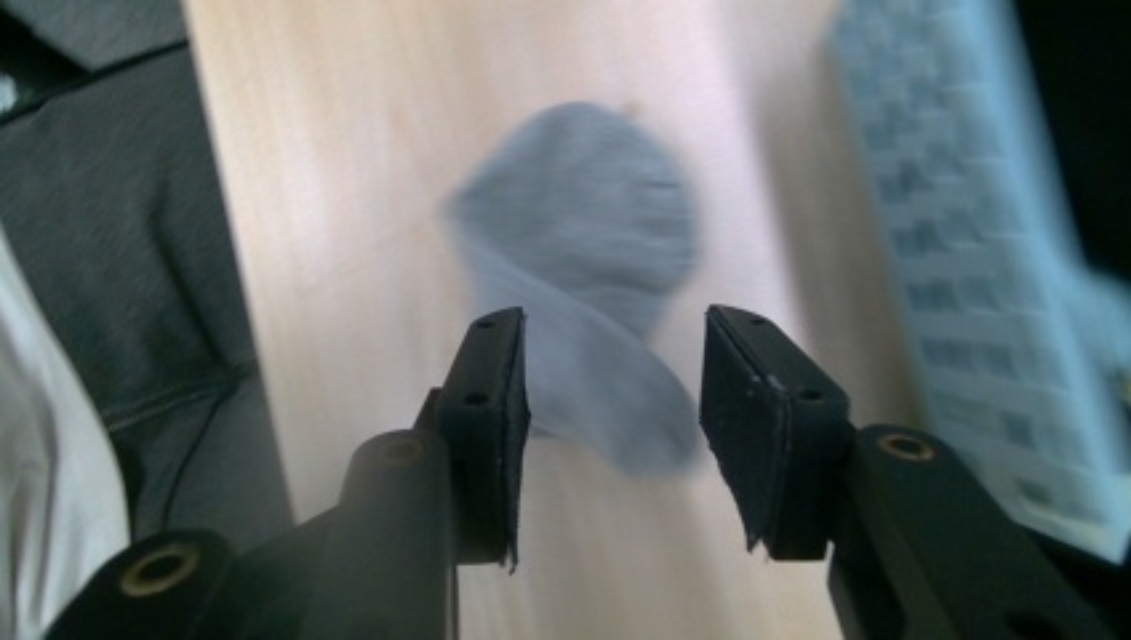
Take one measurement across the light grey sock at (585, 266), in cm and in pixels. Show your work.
Physical span: about 12.3 cm
Endpoints: (543, 114), (643, 471)
Span in the image = sqrt((643 - 543)^2 + (471 - 114)^2) = 371 px
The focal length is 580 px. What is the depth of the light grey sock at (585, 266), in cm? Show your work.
Distance = focal length * physical span / span in the image = 580 * 12.3 / 371 = 19.2 cm
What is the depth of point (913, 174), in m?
0.14
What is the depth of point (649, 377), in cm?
18.9
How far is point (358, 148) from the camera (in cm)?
20.5
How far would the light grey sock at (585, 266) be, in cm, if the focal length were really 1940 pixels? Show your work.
Distance = focal length * physical span / span in the image = 1940 * 12.3 / 371 = 64.3 cm
